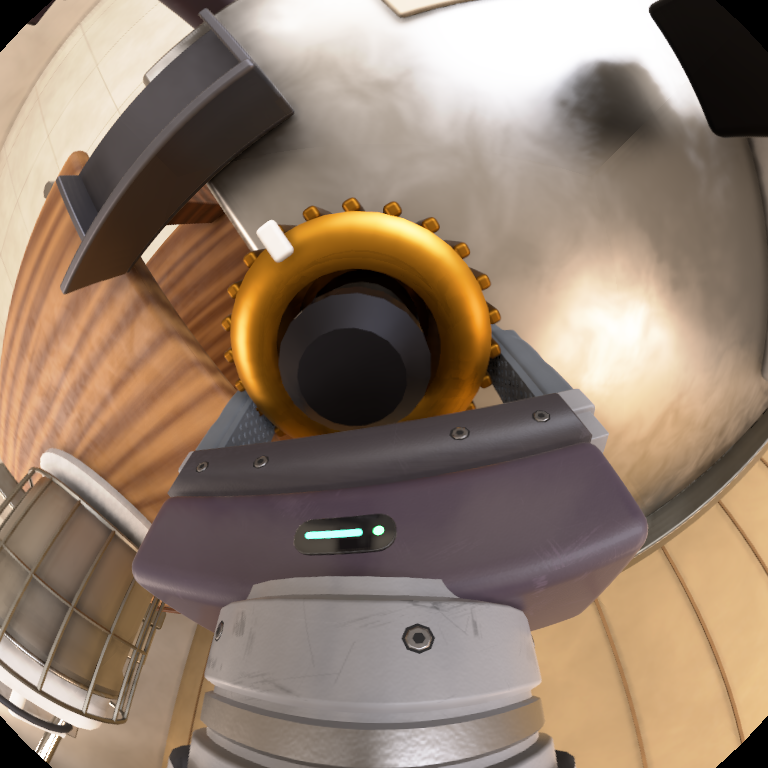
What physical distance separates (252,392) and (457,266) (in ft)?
0.319

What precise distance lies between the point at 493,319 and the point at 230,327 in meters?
0.106

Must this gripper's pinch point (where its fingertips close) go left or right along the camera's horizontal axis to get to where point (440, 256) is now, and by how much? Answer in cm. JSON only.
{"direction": "right", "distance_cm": 2.3}

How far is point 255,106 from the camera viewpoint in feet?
0.381

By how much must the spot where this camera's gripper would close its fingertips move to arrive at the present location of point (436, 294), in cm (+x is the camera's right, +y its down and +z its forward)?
(2.2, -0.9, -8.0)

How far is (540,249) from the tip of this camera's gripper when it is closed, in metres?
0.149

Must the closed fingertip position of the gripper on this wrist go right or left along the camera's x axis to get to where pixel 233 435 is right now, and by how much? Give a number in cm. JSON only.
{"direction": "left", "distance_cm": 5.6}

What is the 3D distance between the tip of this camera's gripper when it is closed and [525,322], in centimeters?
12.9

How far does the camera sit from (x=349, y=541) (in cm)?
4.8

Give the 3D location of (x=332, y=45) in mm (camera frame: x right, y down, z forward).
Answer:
(-38, -248, 122)

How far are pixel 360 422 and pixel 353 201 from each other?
0.078 m

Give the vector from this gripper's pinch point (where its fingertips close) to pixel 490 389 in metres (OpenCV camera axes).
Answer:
(0.097, 0.027, 0.072)

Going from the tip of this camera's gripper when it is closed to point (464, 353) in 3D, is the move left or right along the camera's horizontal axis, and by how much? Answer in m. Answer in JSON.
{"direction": "right", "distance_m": 0.035}

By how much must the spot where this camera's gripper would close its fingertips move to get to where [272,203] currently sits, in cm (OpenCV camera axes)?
(-7.7, -10.8, 0.0)

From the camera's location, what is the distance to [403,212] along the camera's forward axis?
0.190 meters

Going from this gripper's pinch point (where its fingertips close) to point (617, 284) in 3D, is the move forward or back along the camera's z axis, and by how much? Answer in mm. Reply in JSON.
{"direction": "forward", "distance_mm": 23}

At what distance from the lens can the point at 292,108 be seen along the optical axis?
0.469 ft

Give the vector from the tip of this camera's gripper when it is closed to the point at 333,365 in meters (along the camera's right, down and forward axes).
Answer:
(-0.012, 0.017, -0.089)

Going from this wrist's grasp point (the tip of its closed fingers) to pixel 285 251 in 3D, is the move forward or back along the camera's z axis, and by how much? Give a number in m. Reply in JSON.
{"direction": "back", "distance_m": 0.091}

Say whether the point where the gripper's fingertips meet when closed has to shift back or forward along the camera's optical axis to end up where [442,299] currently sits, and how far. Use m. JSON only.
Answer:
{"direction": "back", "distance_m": 0.079}
